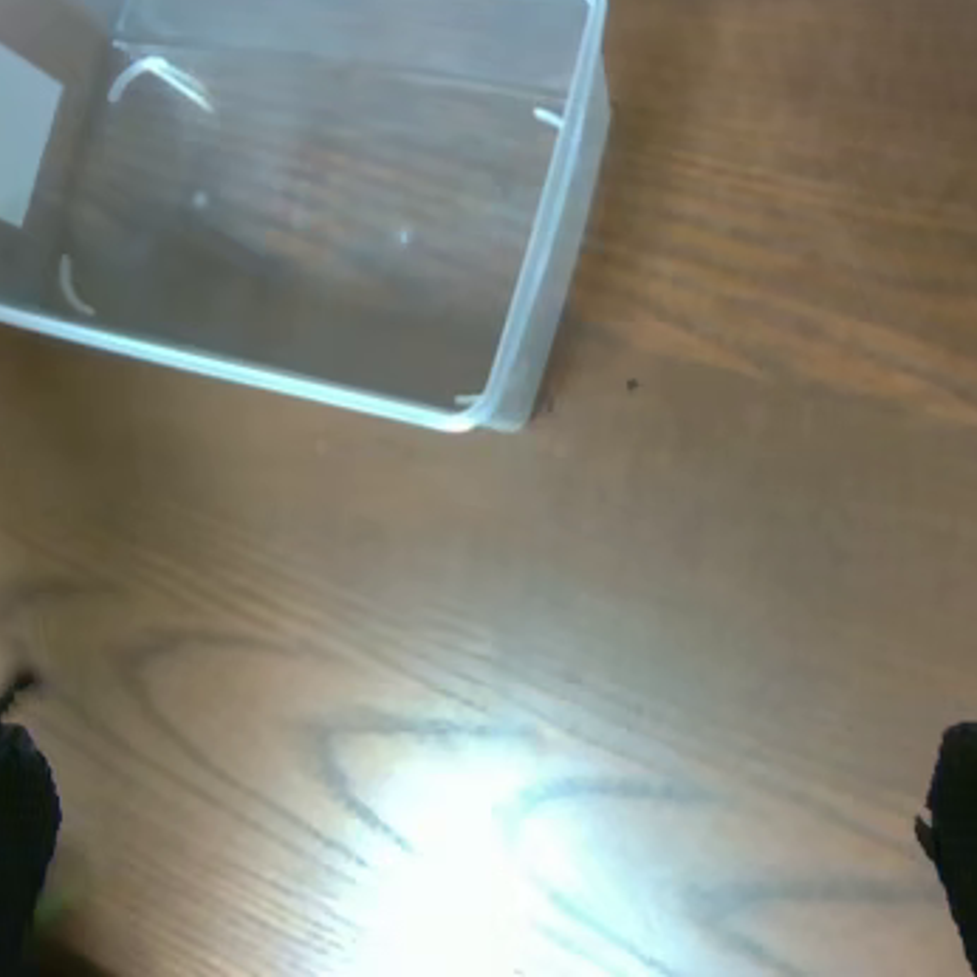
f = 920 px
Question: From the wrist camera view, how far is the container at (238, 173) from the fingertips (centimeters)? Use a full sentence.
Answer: From the fingertips, the distance to the container comes to 44.7cm.

